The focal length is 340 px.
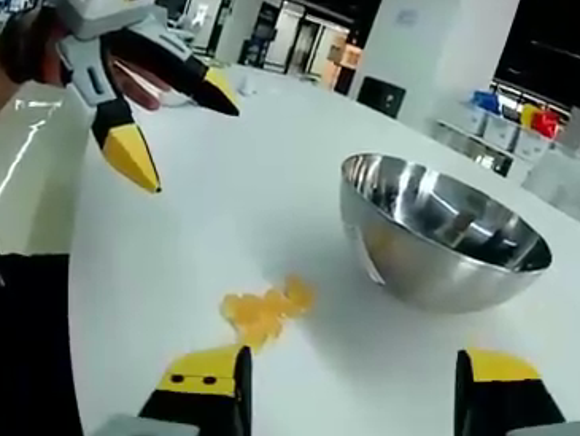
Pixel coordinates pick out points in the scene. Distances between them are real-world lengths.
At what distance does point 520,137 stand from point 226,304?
8.324 feet

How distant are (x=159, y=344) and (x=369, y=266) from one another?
0.501 ft

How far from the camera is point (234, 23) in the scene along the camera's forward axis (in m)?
5.584

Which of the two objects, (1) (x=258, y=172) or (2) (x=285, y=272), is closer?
(2) (x=285, y=272)

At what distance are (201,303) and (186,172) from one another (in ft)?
0.695

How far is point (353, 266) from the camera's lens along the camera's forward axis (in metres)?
0.307

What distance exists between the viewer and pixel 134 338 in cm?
17.6

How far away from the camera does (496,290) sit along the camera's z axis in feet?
0.616

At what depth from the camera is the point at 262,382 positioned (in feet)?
0.575

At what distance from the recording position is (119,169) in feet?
0.642

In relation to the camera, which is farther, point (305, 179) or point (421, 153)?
point (421, 153)

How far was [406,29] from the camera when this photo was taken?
2698 mm

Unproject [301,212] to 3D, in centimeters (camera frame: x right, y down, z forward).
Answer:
(1.3, -0.6, 37.8)

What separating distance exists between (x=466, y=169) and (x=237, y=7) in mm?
6148

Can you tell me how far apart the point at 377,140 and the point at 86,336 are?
84.9 cm

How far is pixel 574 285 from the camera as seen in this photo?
14.55 inches

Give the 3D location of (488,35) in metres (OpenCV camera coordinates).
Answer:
(1.922, -1.819, 2.545)

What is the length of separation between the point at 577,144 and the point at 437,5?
6.287 m

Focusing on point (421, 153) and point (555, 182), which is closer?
point (421, 153)

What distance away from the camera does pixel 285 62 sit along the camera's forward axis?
5662 millimetres

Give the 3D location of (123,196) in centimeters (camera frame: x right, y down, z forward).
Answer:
(-16.7, -1.8, 30.4)

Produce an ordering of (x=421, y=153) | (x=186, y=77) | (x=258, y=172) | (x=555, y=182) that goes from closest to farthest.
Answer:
(x=186, y=77)
(x=258, y=172)
(x=421, y=153)
(x=555, y=182)

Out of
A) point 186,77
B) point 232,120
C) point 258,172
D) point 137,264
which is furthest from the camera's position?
point 232,120
